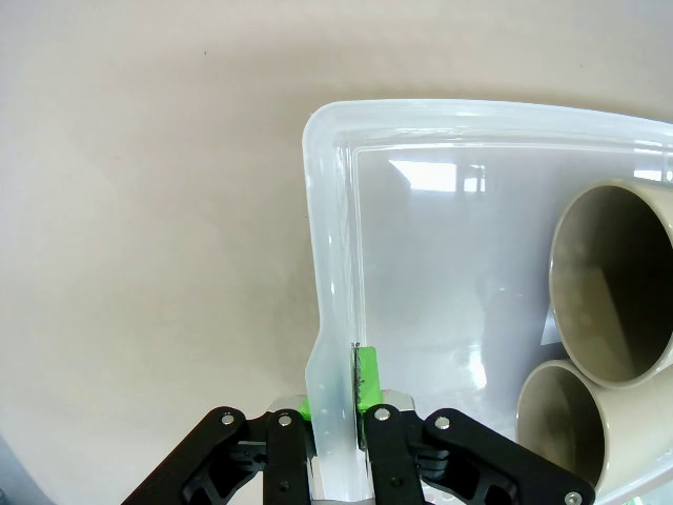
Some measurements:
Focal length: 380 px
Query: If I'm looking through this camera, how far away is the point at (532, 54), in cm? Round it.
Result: About 14 cm.
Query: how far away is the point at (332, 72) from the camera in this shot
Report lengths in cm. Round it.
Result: About 15 cm.
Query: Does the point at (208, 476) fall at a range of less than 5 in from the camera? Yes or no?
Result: yes
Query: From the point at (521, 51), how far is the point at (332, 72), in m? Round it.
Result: roughly 0.09 m
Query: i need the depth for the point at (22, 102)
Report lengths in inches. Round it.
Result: 6 in from the camera.
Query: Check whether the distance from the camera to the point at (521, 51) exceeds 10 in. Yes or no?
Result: no
